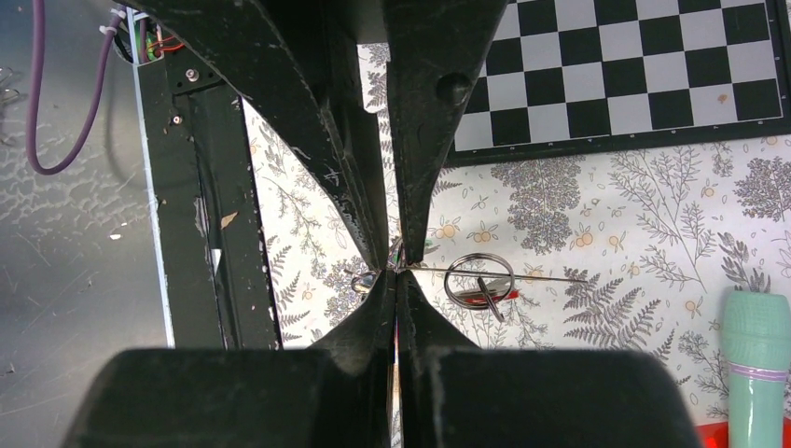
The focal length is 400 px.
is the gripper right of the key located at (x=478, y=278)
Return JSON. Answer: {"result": false}
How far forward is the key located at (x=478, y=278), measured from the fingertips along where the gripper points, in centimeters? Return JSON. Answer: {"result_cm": 13.6}
